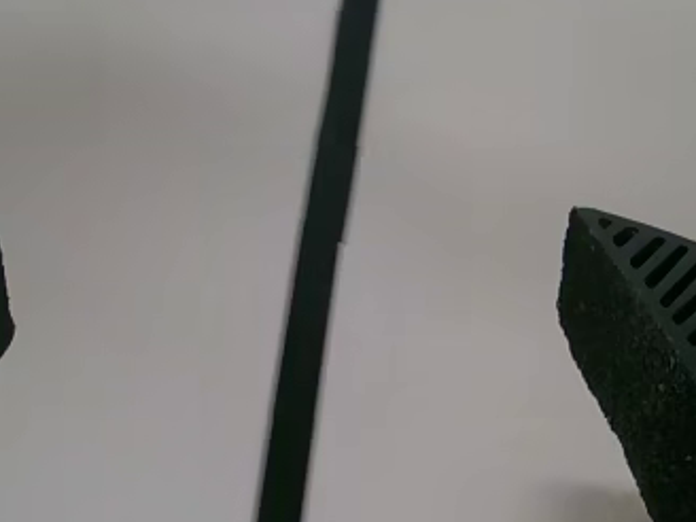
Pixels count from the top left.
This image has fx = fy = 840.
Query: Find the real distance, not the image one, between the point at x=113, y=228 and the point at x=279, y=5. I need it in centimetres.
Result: Approx. 13.7 centimetres.
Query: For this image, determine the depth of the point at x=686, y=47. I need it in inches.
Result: Approx. 16.6 inches.
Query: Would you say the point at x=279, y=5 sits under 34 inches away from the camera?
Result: Yes.
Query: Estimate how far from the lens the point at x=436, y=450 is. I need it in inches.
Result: Approx. 13.3 inches.
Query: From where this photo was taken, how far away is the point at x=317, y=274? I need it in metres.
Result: Approx. 0.356 metres.
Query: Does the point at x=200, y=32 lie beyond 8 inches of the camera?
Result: Yes.
